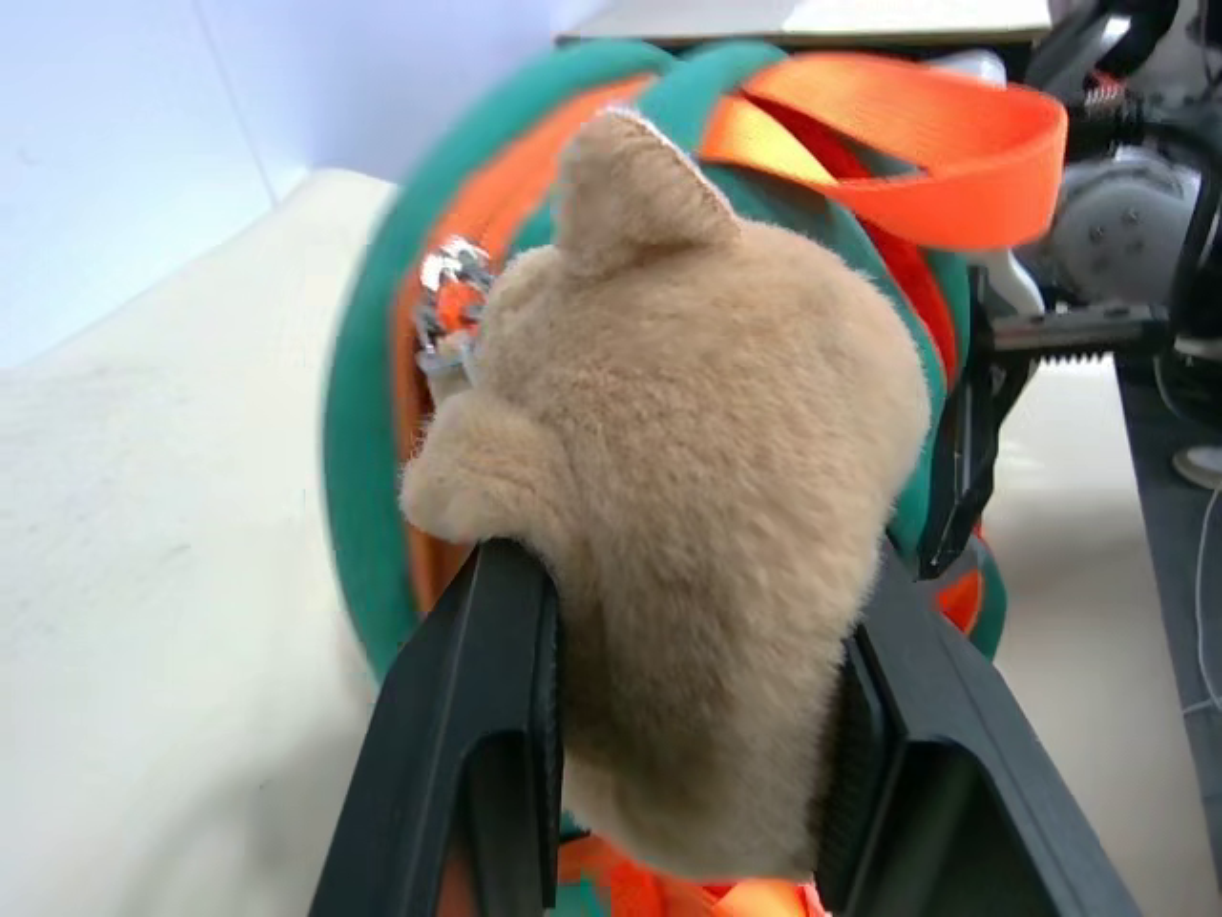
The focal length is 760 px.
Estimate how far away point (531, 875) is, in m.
0.067
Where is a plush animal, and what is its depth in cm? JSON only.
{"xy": [690, 419], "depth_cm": 7.0}
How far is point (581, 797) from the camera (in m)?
0.079
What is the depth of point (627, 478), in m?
0.070
